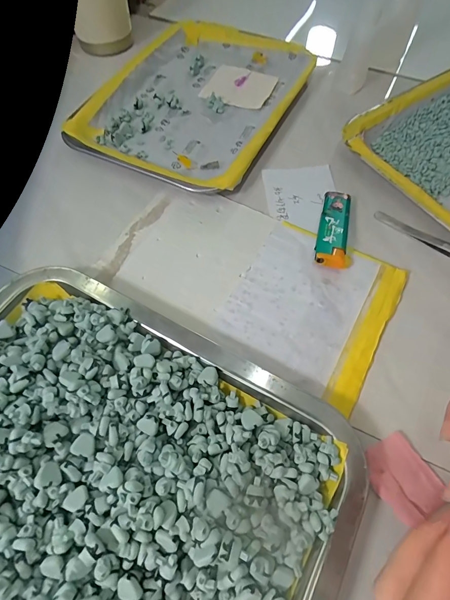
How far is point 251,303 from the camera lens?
0.25 m

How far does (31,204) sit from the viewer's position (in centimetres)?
31.7

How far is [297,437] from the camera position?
19.5 cm

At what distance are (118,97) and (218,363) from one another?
316 mm

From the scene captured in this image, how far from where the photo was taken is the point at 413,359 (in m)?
0.24

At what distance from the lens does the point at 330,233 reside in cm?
26.9

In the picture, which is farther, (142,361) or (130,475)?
(142,361)

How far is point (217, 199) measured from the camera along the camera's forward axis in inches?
12.00

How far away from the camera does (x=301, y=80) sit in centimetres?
36.9

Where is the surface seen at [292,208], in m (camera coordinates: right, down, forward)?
(0.059, -0.081, 0.303)

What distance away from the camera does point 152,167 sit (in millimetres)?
309

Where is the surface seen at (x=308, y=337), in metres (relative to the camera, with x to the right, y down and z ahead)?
(0.059, 0.026, 0.241)

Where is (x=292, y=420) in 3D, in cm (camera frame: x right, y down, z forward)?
(4.0, 7.2, 20.4)

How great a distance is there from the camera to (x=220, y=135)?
0.35m

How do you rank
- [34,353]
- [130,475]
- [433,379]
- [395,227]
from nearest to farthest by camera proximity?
[130,475], [34,353], [433,379], [395,227]

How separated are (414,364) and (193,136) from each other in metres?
0.29

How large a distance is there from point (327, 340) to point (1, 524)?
0.691ft

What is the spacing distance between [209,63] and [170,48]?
0.174ft

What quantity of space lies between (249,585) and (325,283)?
7.42 inches

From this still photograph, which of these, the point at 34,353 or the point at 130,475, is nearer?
the point at 130,475

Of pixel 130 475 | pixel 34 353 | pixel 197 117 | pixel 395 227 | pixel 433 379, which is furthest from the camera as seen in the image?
pixel 197 117

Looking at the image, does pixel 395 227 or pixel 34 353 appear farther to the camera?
pixel 395 227

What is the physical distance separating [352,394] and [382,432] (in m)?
0.03
